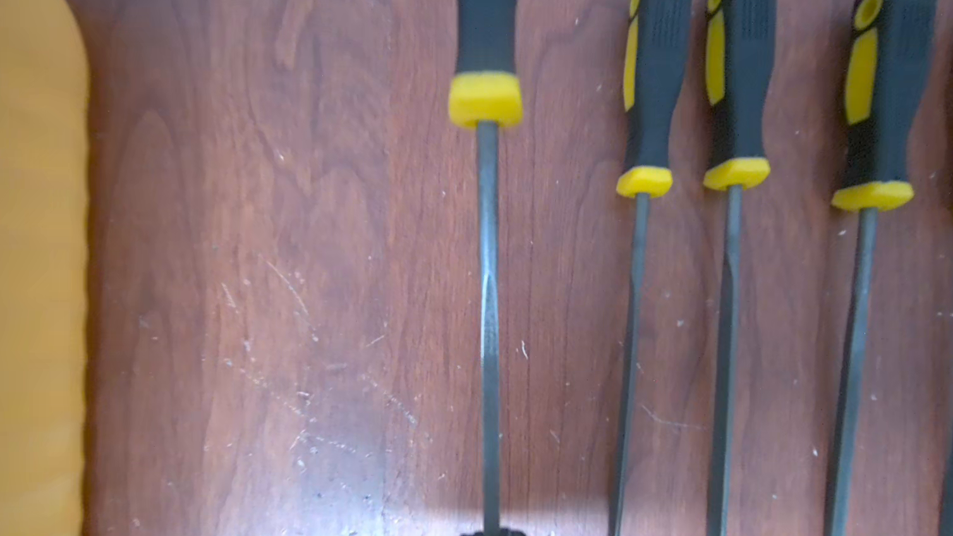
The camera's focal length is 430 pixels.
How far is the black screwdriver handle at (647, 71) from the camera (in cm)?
12.2
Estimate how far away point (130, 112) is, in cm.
13.5
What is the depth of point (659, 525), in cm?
13.4
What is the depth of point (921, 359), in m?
0.132
